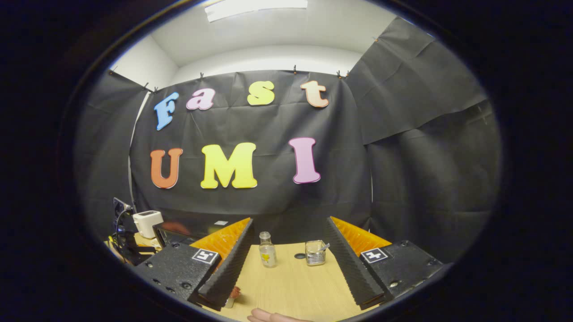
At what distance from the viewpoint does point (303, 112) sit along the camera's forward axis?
880 mm

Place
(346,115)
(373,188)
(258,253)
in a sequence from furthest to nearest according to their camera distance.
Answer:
(346,115), (373,188), (258,253)

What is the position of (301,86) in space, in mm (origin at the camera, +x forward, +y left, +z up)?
(929, -102, 662)

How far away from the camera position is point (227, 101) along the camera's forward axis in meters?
0.860

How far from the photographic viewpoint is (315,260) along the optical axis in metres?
0.429

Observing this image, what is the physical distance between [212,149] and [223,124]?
0.193 m

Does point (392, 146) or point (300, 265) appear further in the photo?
point (392, 146)

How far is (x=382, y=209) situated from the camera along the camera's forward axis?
672 mm

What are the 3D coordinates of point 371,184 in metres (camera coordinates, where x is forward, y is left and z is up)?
(0.806, -0.538, -0.145)

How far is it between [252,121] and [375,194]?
0.916 m

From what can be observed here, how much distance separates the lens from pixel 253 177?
2.612ft

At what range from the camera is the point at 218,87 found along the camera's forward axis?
33.83 inches

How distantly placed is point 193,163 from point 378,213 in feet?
3.901

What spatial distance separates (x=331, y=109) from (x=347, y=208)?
74.0 centimetres

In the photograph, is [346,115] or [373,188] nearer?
[373,188]

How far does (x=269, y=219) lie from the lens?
75.9cm

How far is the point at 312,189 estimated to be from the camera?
81.3 centimetres

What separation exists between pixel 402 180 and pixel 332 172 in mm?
424

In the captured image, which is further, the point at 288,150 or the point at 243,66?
the point at 243,66

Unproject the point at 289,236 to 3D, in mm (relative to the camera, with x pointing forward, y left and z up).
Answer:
(749, -14, -482)

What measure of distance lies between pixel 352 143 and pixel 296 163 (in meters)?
0.403

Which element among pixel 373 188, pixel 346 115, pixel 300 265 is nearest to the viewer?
pixel 300 265

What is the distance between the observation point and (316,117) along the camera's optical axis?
886 millimetres
